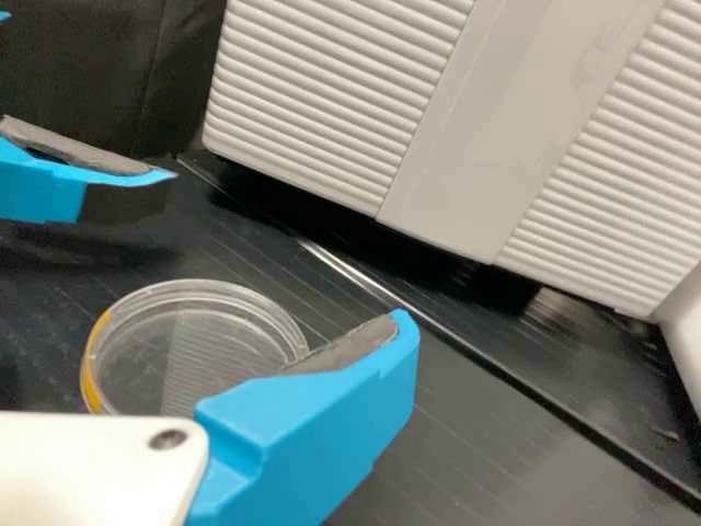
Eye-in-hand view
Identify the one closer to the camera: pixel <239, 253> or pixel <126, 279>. pixel <126, 279>
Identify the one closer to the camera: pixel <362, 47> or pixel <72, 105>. pixel <362, 47>
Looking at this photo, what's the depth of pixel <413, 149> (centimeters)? 29.2
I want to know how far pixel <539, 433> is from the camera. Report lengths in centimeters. 27.0
